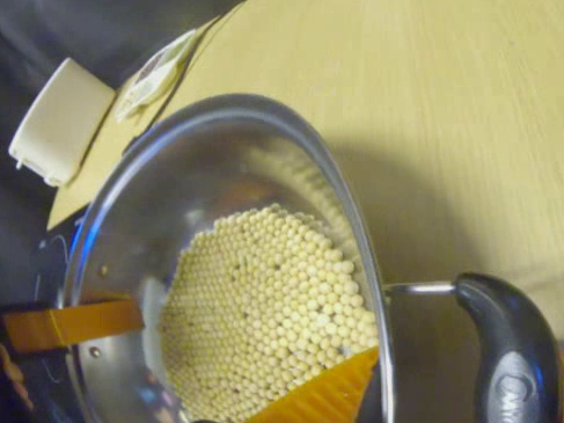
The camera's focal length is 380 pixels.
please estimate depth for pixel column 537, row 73 approx. 16.2 cm
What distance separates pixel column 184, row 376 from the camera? approx. 23.7 cm
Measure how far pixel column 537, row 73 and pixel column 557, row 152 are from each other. approx. 6.5 cm
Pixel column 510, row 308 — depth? approx. 8.7 cm
